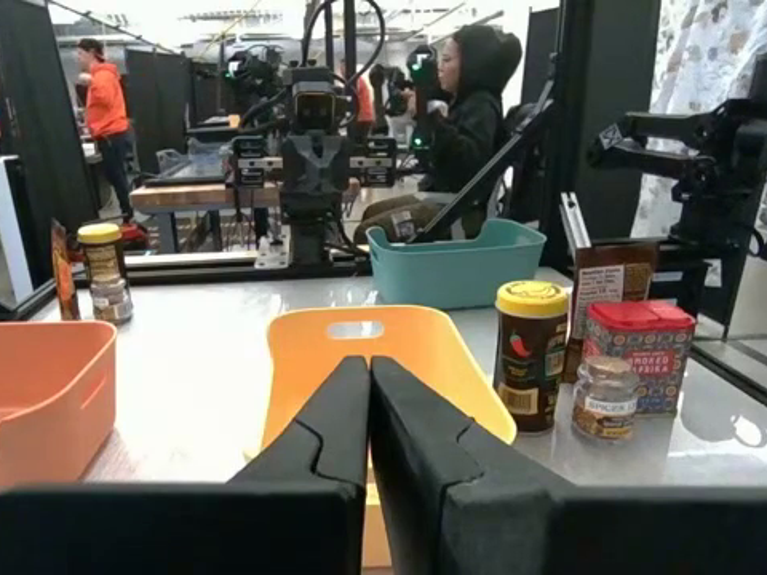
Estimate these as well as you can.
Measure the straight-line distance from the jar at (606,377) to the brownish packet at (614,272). 0.105 m
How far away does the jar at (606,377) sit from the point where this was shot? 0.360 m
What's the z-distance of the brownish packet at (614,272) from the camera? 0.420 m
